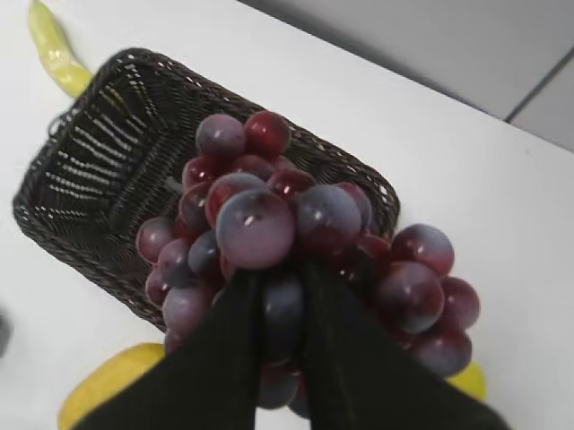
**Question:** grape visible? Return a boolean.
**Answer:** true

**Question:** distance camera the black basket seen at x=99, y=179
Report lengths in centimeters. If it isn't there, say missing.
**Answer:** 46.5

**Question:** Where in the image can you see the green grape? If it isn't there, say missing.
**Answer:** missing

